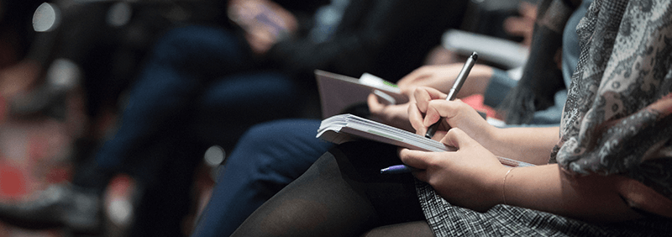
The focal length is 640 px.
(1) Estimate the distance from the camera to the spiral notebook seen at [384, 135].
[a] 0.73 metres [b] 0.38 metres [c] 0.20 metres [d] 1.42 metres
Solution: [a] 0.73 metres
